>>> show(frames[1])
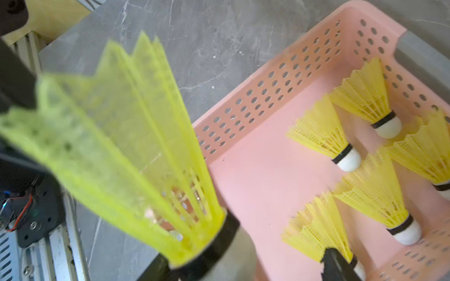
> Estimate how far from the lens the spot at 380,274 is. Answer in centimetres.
23.2 cm
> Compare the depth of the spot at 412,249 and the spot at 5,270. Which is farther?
the spot at 5,270
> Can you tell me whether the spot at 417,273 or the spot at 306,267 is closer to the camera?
the spot at 417,273
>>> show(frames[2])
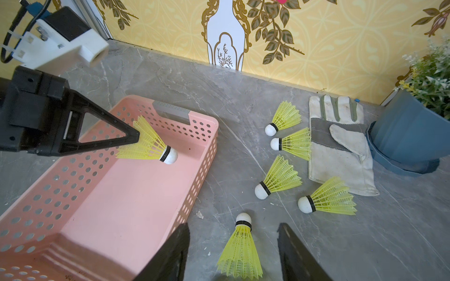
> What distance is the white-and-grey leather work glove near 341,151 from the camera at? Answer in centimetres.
36.0 cm
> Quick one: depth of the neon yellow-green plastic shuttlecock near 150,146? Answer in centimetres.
24.3 cm
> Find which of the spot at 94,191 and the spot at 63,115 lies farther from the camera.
the spot at 94,191
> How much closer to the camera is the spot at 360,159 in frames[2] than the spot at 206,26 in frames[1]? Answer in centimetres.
7.0 cm
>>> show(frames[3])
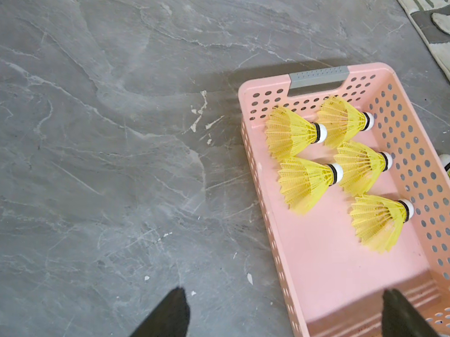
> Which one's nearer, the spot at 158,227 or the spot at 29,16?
the spot at 158,227
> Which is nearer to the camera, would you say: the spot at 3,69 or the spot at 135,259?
the spot at 135,259
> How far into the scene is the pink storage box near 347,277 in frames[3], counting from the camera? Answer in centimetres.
32.6 cm
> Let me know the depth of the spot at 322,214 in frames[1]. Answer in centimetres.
25.5 cm
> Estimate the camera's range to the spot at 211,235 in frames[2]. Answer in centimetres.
26.8 cm
